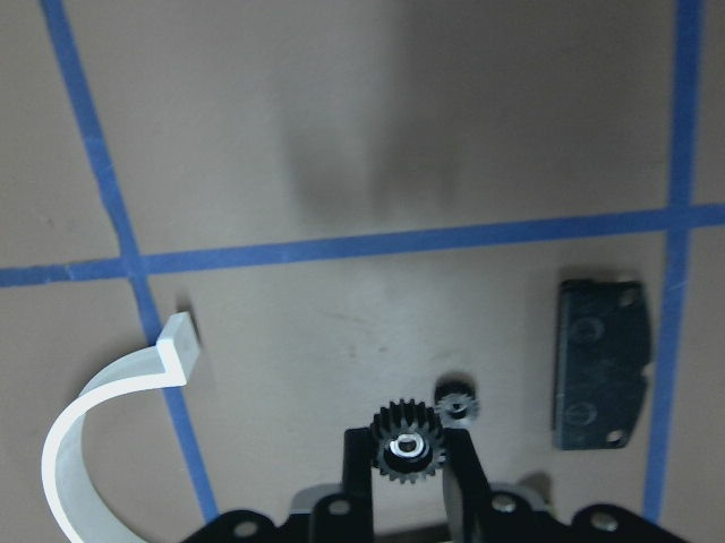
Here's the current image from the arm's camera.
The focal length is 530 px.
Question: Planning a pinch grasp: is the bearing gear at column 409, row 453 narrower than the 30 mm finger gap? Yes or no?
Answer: yes

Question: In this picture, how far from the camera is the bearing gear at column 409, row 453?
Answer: 15 cm

